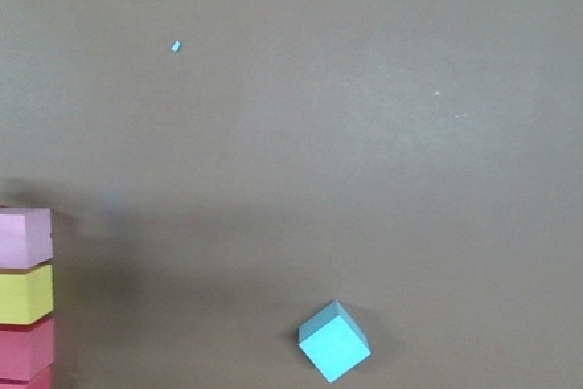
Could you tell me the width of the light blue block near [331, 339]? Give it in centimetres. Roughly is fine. 6 centimetres or so.
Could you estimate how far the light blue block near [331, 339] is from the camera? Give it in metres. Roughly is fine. I'd estimate 0.58 metres.
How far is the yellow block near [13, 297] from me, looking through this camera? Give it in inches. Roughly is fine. I'd estimate 23 inches.
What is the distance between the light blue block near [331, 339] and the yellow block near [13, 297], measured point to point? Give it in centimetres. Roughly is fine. Around 36 centimetres.
